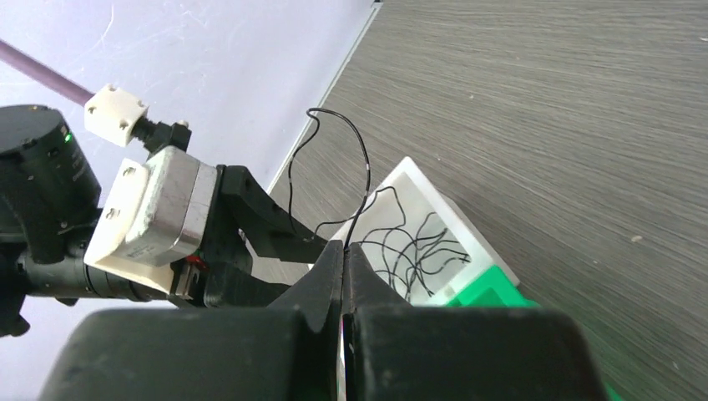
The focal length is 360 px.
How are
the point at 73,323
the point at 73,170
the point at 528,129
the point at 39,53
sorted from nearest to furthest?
the point at 73,170, the point at 528,129, the point at 39,53, the point at 73,323

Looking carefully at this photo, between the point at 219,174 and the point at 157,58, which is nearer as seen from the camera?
the point at 219,174

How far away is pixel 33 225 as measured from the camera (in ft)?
0.618

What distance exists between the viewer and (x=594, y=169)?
0.876ft

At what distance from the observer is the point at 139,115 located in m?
0.159

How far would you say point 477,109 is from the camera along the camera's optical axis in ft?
1.190

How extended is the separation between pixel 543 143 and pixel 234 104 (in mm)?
499

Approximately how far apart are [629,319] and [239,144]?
0.603 metres

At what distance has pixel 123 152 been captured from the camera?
0.572 m

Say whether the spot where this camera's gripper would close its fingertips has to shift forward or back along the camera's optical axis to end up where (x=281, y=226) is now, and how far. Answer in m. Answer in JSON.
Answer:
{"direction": "forward", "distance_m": 0.094}

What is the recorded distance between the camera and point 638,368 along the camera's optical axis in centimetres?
21.3

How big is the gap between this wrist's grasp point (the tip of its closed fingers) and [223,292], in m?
0.076

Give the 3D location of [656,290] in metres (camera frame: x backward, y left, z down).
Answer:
(-0.219, -0.189, 0.052)

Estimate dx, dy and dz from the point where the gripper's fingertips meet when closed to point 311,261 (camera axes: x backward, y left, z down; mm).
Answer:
(-131, 27, 26)

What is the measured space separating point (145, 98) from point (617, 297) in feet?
2.059

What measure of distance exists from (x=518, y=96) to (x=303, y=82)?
1.402 feet

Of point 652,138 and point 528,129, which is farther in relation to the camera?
point 528,129

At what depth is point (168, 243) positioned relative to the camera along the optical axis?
0.150 metres

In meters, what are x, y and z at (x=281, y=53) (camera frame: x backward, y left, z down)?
(-0.621, 0.117, -0.262)

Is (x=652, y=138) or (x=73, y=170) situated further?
(x=652, y=138)

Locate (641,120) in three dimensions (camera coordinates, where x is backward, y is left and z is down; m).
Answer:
(-0.255, -0.209, -0.060)

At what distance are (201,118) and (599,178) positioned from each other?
56.7cm

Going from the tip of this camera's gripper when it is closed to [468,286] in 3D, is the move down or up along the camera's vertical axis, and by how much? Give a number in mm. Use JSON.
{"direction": "down", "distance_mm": 32}

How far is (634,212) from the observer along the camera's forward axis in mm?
241

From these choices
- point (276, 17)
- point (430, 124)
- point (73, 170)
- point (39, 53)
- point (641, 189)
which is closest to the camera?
point (73, 170)

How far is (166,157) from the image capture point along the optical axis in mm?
149

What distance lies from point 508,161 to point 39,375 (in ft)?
2.875
